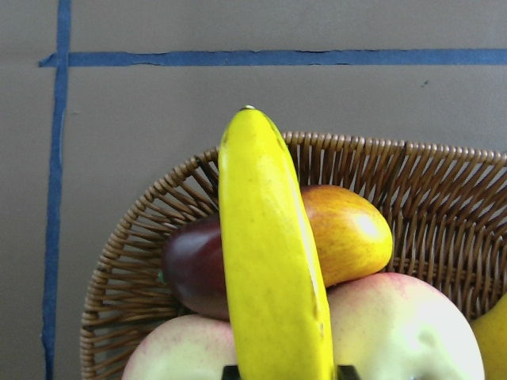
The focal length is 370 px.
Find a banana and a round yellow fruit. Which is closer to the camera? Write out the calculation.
Banana: pixel (279, 308), depth ~ 13.3 cm
Round yellow fruit: pixel (352, 235), depth ~ 17.8 cm
Compare the depths: 13.3 < 17.8
Closer to the camera: banana
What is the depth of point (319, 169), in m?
0.208
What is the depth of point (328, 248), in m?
0.177
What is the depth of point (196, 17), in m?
0.248
